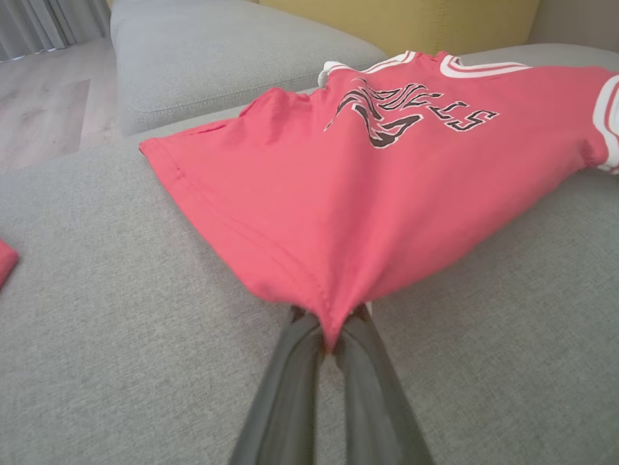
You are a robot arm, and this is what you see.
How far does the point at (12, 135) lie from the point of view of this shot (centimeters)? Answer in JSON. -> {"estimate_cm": 141.3}
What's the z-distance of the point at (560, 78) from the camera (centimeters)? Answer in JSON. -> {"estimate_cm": 28.1}
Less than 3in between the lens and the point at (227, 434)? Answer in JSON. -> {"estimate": false}
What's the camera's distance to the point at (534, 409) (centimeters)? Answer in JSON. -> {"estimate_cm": 14.0}
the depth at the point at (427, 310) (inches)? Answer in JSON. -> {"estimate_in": 6.8}
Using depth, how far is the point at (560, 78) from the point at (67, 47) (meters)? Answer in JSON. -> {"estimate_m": 3.710}
